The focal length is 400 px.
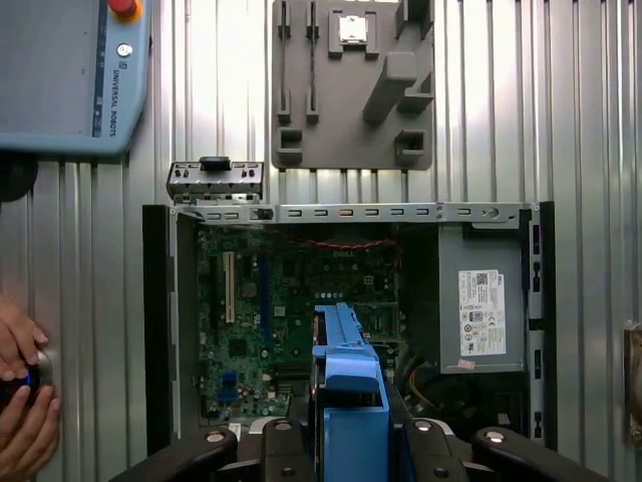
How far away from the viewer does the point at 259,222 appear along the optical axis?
337 millimetres

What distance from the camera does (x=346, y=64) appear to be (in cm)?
50.7

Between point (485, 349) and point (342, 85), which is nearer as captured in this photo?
point (485, 349)

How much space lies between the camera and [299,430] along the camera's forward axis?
0.11m

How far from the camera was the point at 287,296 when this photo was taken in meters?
0.49

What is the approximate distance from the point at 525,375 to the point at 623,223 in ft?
1.06

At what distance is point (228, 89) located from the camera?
1.674 ft

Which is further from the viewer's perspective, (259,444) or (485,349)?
(485,349)

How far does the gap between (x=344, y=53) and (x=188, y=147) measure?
9.21 inches

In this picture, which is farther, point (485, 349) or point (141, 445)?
point (141, 445)

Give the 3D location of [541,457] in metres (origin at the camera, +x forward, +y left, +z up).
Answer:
(0.098, -0.055, -0.053)

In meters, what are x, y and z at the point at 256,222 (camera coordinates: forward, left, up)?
(0.337, 0.055, 0.020)

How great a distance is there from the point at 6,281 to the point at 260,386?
1.129ft

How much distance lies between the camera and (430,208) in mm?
344

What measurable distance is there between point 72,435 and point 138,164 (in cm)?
35.3

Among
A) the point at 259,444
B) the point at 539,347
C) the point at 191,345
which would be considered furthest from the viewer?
the point at 191,345

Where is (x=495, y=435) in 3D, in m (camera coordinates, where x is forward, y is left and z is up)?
(0.106, -0.047, -0.051)

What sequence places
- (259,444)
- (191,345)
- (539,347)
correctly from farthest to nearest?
(191,345) → (539,347) → (259,444)

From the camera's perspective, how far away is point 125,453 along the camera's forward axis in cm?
49.7

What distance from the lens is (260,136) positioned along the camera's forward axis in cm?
51.2

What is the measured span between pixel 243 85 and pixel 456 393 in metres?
0.48

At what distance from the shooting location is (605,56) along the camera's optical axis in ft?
1.77

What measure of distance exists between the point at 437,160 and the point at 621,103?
27.1 cm
